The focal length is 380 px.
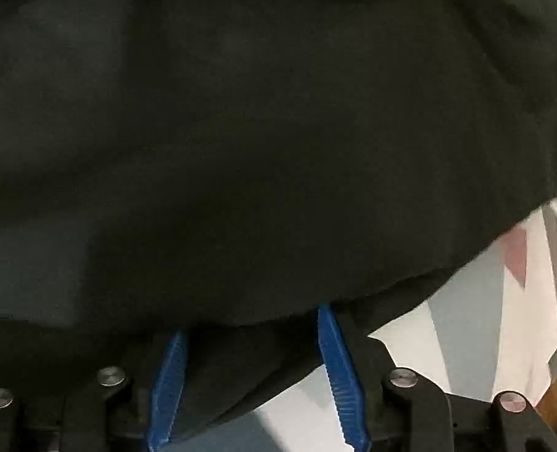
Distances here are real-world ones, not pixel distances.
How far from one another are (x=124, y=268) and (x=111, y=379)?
0.130 ft

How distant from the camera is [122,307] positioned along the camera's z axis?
10.4 cm

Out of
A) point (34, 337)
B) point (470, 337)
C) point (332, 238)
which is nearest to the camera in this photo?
point (34, 337)

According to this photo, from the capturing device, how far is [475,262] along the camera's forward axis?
0.220 m

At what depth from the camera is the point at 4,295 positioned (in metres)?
0.090

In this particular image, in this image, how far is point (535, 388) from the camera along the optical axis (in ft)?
0.823

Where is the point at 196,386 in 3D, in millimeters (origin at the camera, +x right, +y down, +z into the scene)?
(-25, 51, 110)

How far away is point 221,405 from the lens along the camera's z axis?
113 mm

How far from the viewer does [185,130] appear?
0.122m

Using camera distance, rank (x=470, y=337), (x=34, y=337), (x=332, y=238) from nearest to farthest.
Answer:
(x=34, y=337), (x=332, y=238), (x=470, y=337)

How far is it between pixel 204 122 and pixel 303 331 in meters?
0.081

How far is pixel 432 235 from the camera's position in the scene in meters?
0.157

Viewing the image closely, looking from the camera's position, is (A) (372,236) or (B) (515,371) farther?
(B) (515,371)

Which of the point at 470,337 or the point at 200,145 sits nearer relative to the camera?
the point at 200,145

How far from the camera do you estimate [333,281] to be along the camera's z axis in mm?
130

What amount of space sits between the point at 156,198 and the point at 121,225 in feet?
0.046

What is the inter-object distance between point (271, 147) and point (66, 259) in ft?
0.257

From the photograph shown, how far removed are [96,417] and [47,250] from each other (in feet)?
0.185

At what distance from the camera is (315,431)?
0.146 meters

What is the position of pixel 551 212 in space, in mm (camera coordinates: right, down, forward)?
(275, -7, 309)

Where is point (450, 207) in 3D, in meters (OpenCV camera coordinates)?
(0.082, -0.008, 0.168)

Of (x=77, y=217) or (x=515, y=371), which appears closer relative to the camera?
(x=77, y=217)

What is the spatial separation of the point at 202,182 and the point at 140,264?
33 millimetres
